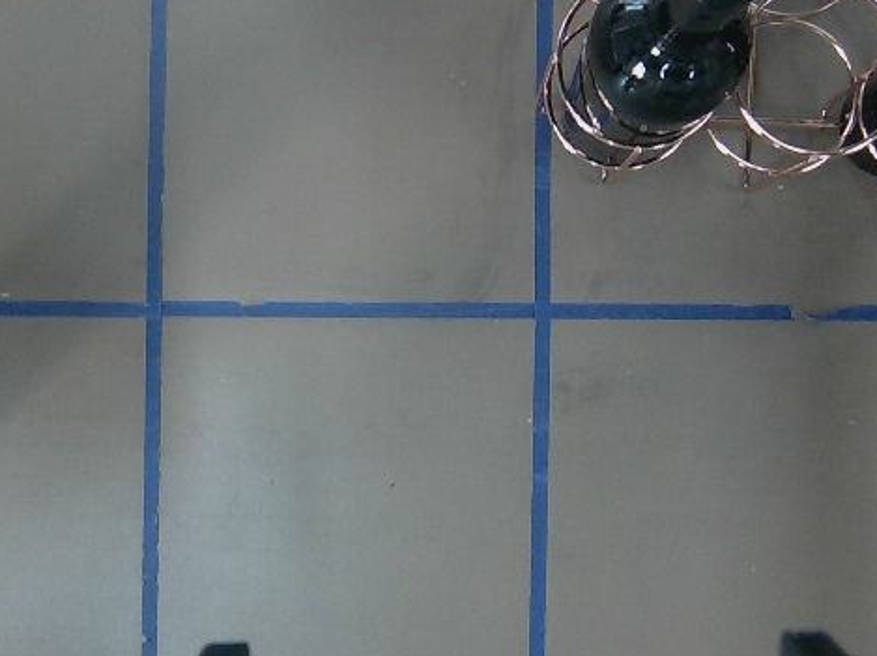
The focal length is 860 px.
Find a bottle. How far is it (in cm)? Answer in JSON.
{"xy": [662, 57], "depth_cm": 35.4}
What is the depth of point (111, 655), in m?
0.546
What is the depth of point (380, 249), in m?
0.540
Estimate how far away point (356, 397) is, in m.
0.541
